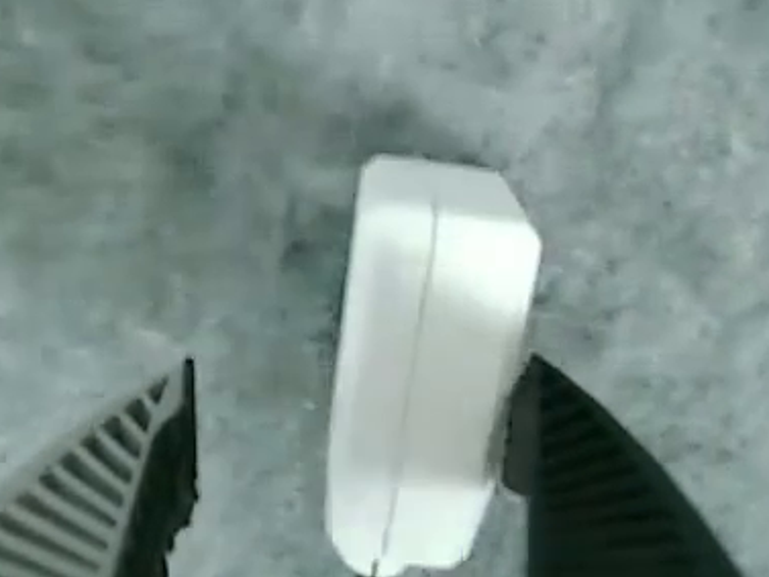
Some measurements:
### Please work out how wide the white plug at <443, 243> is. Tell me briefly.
I'd put it at 2.3 centimetres.

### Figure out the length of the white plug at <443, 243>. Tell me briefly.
I'd put the white plug at <443, 243> at 5.7 centimetres.

